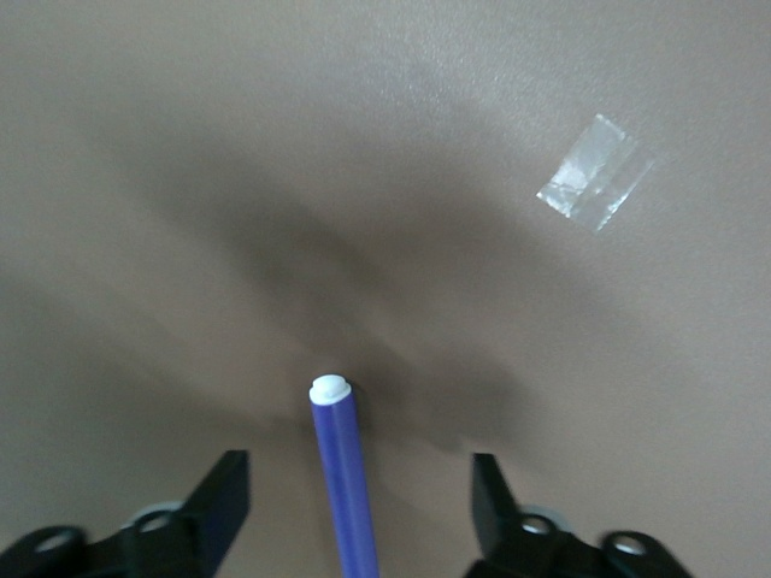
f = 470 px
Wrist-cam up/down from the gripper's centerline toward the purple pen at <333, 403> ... up
